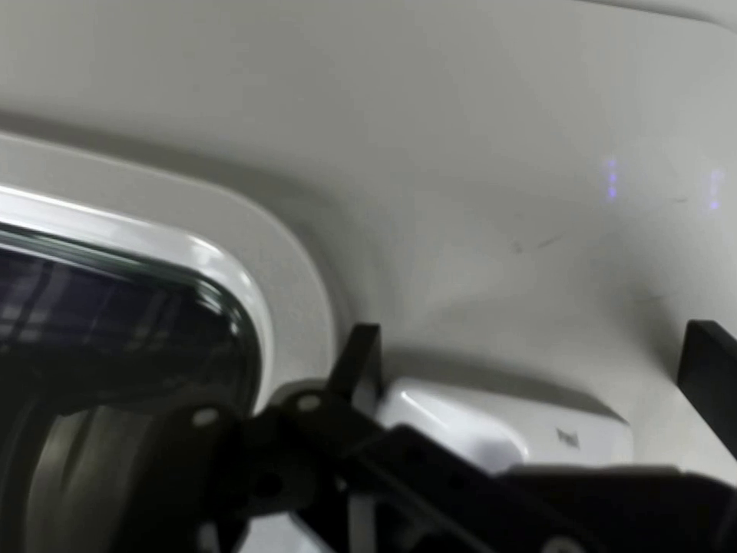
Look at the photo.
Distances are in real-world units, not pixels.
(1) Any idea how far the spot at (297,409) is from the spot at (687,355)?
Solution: 4.3 in
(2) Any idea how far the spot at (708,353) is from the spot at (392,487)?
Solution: 3.8 in
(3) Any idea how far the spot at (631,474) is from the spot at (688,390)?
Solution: 2.7 in
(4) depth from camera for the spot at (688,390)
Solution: About 5.7 in.
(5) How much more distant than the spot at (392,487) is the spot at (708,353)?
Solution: Roughly 1.9 in.
